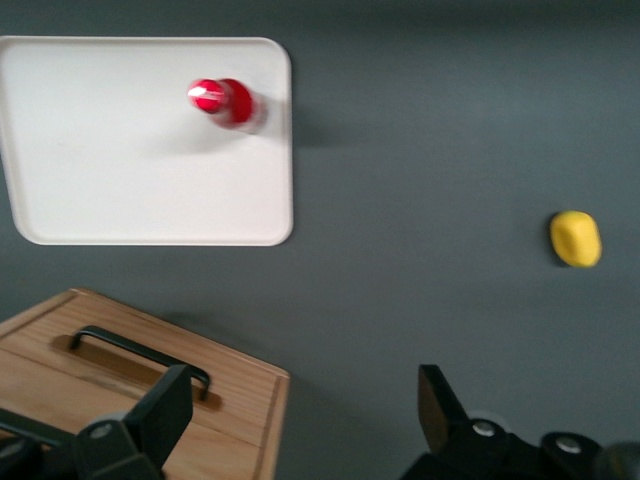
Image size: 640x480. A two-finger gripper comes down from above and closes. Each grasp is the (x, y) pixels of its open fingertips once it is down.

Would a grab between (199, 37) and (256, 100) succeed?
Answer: No

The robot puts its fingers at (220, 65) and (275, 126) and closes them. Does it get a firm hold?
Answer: No

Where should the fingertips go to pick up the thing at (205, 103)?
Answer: [[212, 132], [235, 75]]

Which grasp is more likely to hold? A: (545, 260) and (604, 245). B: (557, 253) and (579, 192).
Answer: A

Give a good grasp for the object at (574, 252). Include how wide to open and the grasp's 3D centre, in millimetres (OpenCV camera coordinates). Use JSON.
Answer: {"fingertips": [[569, 207], [570, 267]], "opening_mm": 87, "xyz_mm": [339, -3, 529]}

